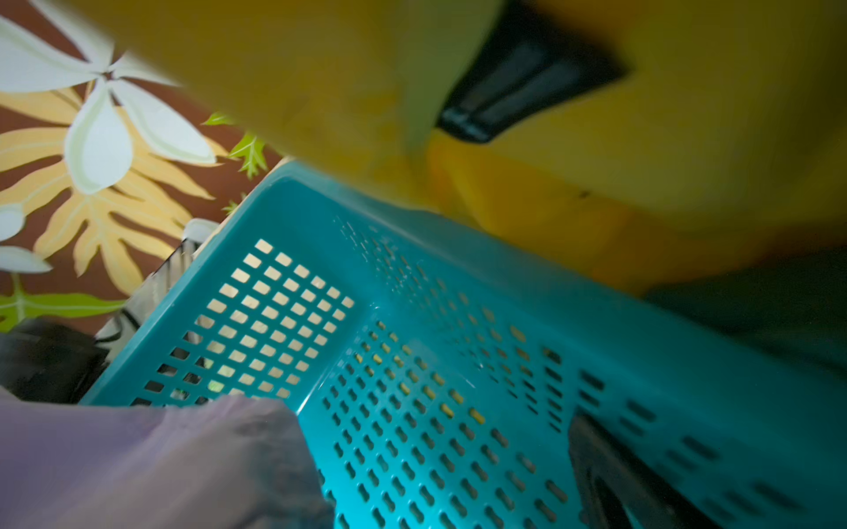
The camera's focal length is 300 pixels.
(1) Checking: how far is the blue basket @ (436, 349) from my camera right now?
Solution: That's 18.9 cm.
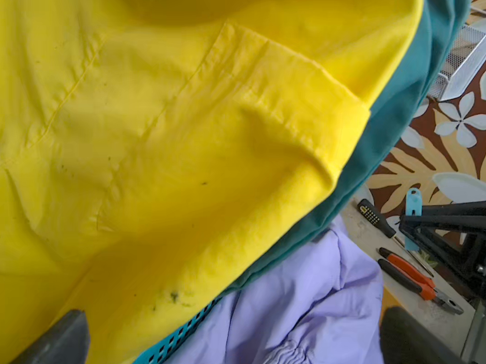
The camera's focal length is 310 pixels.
(2) Checking: how far is the light blue clothespin @ (415, 212) from my camera right now?
Solution: That's 29.7 cm.
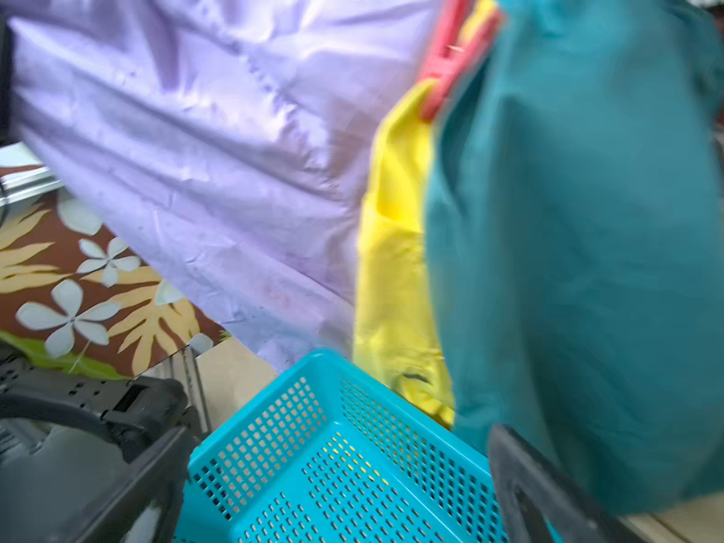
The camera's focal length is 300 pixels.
(3) Checking: how far is the red clothespin from my camera right now?
Solution: That's 15.2 cm.
